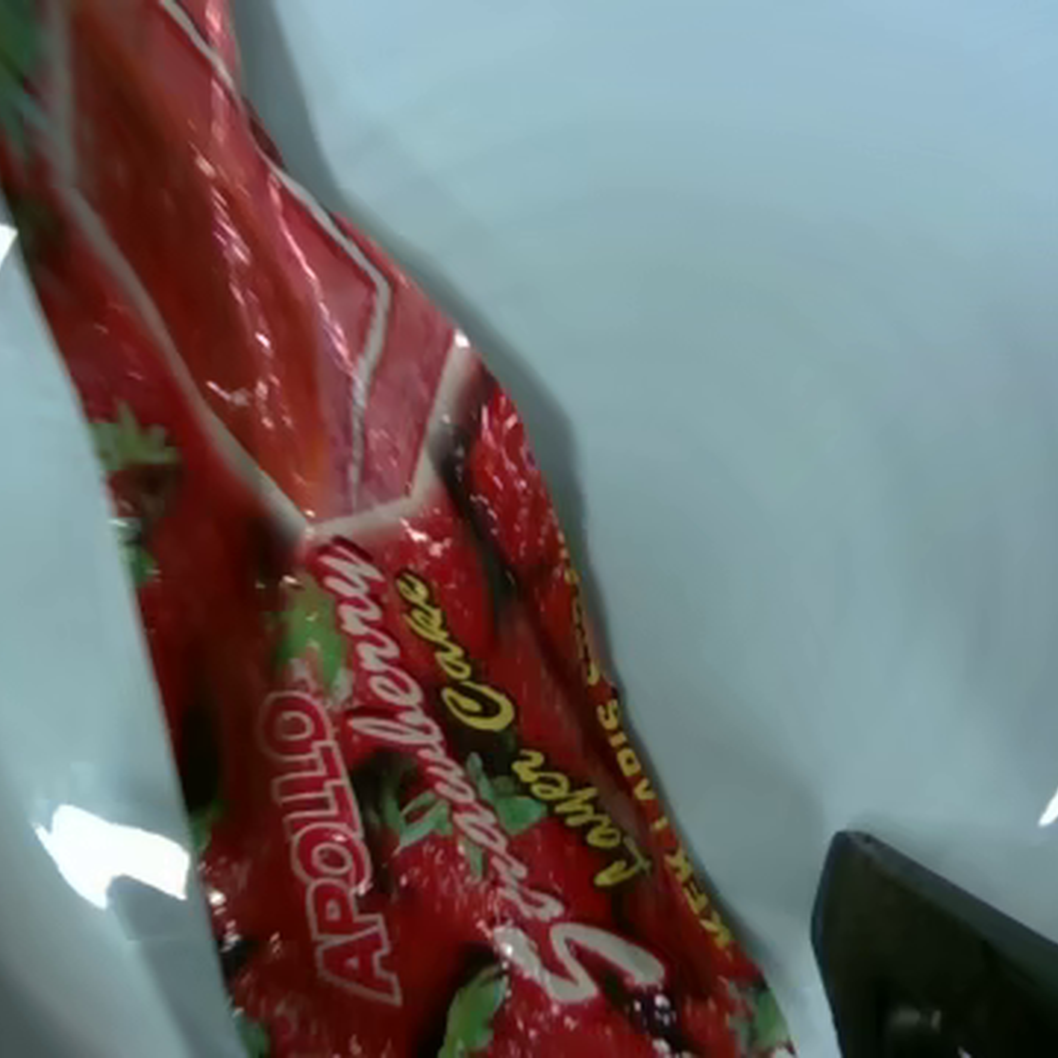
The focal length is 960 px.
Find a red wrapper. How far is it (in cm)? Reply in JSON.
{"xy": [462, 900], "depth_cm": 9.7}
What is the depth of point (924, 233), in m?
0.09
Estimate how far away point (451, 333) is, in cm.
9.1
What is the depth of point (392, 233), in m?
0.10
